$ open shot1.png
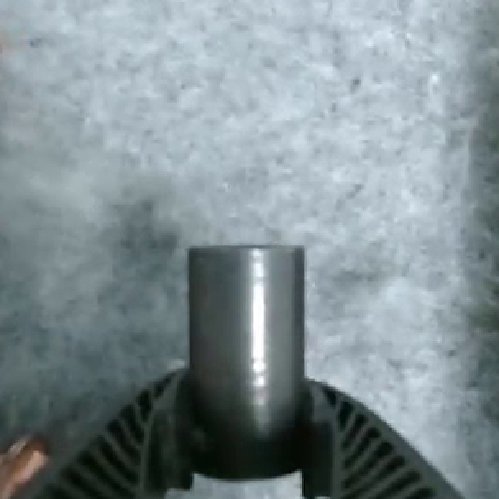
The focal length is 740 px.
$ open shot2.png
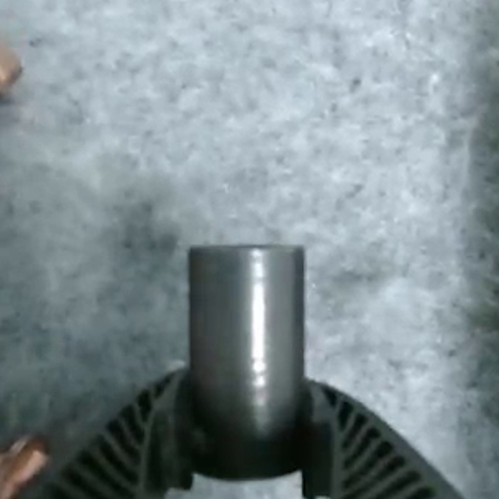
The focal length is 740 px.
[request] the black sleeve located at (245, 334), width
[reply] 1.8 centimeters
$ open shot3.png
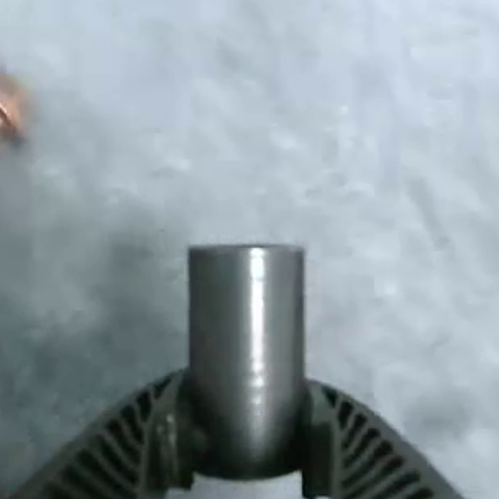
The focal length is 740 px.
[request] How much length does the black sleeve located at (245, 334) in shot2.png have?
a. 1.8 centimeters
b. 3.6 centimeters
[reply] b
